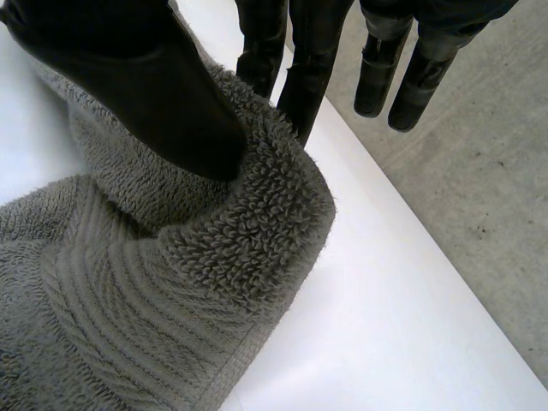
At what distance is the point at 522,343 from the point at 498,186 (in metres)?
0.258

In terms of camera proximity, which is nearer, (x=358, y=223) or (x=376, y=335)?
(x=376, y=335)

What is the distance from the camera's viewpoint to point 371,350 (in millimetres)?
367

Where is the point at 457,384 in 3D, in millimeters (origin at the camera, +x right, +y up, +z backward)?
(228, -221, -408)

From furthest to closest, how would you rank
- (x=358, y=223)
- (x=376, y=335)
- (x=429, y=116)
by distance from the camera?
(x=429, y=116) → (x=358, y=223) → (x=376, y=335)

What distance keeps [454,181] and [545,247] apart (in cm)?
17.1

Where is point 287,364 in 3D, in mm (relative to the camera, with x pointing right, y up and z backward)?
(15, -147, -306)

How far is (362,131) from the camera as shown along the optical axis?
743 millimetres

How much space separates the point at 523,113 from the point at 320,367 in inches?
20.81

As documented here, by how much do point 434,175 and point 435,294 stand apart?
24.4 cm

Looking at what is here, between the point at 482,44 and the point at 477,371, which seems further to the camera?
the point at 482,44

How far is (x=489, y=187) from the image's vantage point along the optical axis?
1.895 ft

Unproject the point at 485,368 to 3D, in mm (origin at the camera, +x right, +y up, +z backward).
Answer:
(295, -228, -458)

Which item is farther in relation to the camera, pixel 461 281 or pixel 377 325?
pixel 461 281

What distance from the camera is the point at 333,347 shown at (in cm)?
34.4

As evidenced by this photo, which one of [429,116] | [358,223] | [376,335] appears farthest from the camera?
[429,116]

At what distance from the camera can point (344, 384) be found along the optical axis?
1.074 ft

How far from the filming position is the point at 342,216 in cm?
48.7

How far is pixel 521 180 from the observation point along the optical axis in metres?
0.547

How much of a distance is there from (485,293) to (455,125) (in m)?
0.302

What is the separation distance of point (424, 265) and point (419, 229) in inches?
3.88

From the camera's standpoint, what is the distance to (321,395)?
0.307 m

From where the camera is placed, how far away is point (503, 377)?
47.1 cm
